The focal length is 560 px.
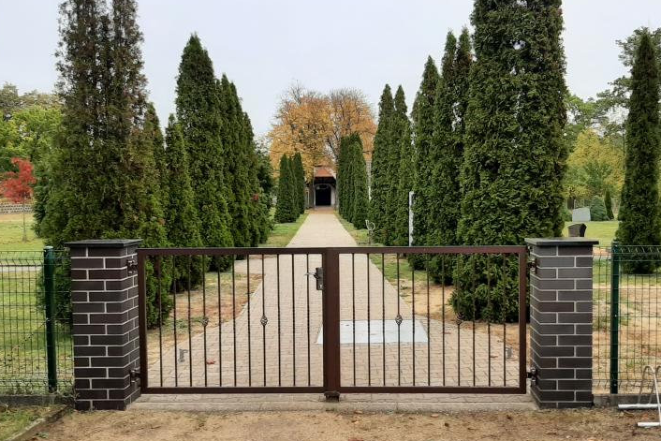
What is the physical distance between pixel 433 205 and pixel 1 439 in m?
8.87

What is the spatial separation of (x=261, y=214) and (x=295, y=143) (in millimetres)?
26523

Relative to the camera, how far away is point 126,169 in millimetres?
7548

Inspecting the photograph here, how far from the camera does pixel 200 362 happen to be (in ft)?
20.6

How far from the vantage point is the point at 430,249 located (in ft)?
15.2

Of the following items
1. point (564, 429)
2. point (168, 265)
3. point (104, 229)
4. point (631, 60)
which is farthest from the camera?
point (631, 60)

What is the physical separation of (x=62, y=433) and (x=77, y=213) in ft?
12.3

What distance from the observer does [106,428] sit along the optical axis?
171 inches

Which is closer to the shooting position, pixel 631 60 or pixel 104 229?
pixel 104 229

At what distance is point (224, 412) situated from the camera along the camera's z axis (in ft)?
15.1

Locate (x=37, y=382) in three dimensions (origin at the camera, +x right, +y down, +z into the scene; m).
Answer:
(-2.60, 1.44, 5.10)

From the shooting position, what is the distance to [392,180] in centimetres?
1801

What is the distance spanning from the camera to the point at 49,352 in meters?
4.90

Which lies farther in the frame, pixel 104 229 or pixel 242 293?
pixel 242 293

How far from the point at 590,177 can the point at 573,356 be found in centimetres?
4633

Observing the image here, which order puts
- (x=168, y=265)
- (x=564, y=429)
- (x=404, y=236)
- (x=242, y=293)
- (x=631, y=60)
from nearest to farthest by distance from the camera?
(x=564, y=429)
(x=168, y=265)
(x=242, y=293)
(x=404, y=236)
(x=631, y=60)

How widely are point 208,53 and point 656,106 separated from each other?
36.8ft

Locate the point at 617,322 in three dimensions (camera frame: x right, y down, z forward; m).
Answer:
(2.40, 0.85, 4.59)

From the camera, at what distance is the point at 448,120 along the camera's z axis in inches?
427

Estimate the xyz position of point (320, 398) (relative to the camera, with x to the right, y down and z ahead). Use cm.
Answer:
(-8, 153, 484)

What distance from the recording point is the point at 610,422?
4.20 meters

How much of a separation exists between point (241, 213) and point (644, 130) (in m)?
11.1

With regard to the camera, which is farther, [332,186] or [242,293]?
[332,186]
